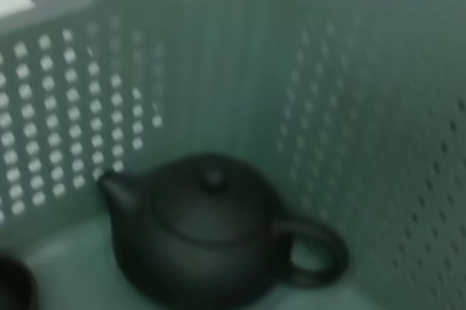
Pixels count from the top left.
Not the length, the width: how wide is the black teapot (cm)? 8.4
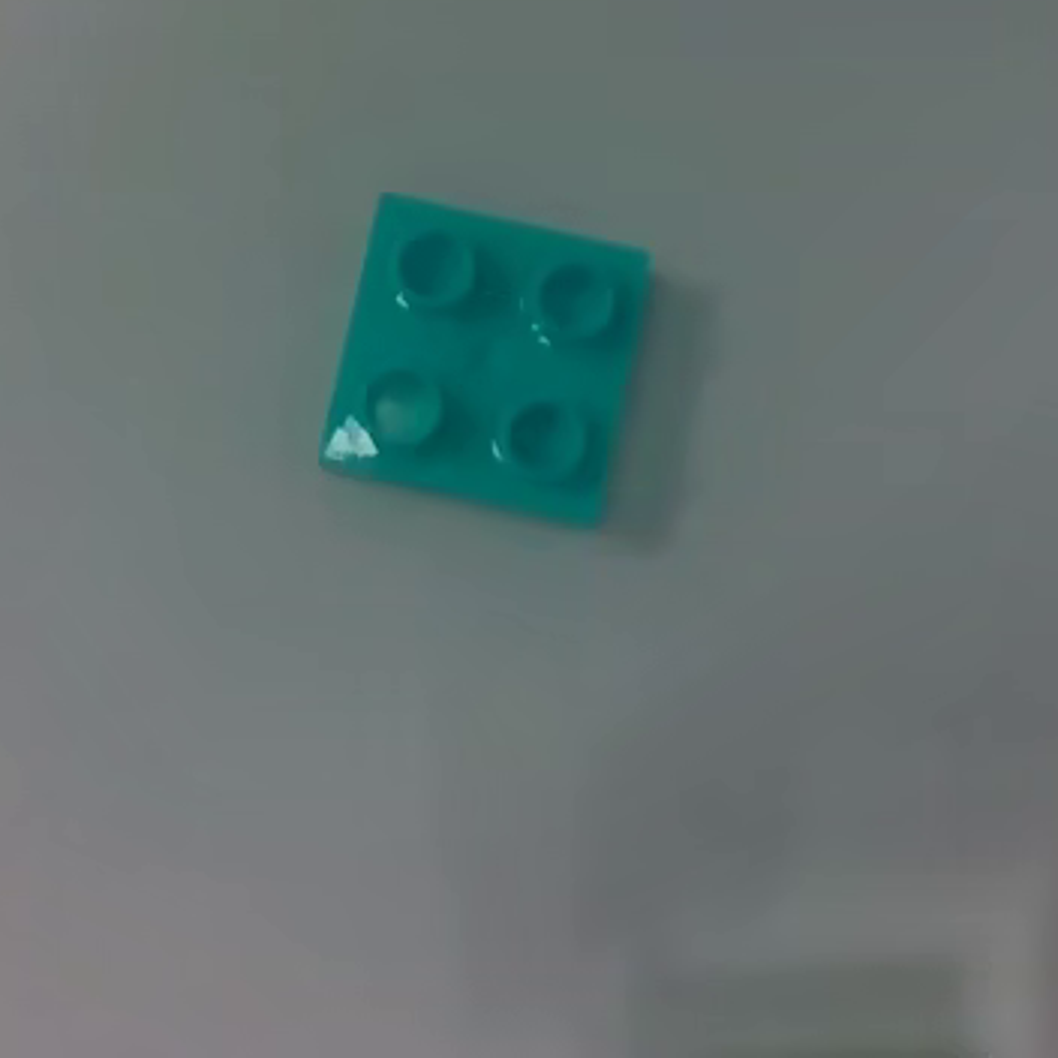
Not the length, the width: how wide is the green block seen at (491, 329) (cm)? 3.2
